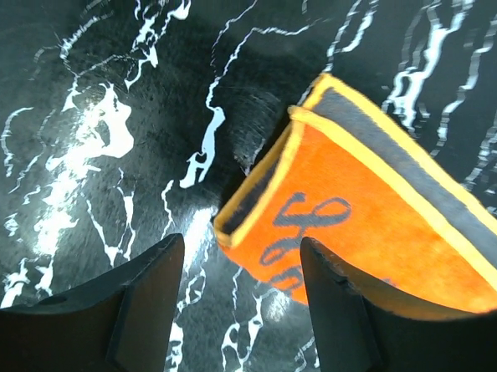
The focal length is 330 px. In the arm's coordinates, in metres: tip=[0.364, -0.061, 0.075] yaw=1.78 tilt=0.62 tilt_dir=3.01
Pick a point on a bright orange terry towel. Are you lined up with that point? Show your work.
Bright orange terry towel: pixel (344, 180)
Spot straight below the gripper: (219, 206)
Offset right in the picture ≈ 0.082 m
Offset up in the picture ≈ 0.015 m
Picture right, in the arm's axes = (cos(yaw), sin(yaw)) = (cos(1.78), sin(1.78)) = (-0.208, 0.978)
Picture up, in the arm's axes = (-sin(yaw), cos(yaw)) = (-0.978, -0.208)
Move = offset right * picture right + offset up * picture up = 0.082 * (-0.208, 0.978) + 0.015 * (-0.978, -0.208) = (-0.032, 0.077) m
New position = tip + move = (0.364, -0.061) + (-0.032, 0.077) = (0.332, 0.016) m
Distance to move = sqrt((-0.032)^2 + 0.077^2) = 0.083 m
Lined up (within 0.02 m)? 0.083 >= 0.02, so no
